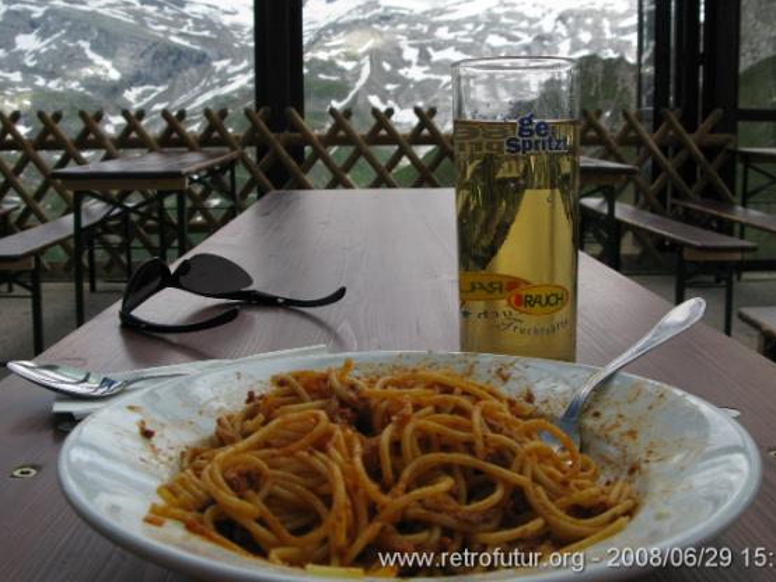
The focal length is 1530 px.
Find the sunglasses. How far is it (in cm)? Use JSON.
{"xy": [206, 286], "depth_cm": 101.2}
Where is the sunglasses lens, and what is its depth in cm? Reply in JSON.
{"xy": [212, 275], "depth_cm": 102.8}
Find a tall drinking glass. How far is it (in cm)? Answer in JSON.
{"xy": [517, 205], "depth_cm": 79.6}
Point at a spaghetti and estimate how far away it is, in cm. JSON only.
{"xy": [387, 474], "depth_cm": 63.0}
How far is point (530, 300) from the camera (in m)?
0.793
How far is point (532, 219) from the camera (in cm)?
79.5
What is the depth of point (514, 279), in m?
0.791
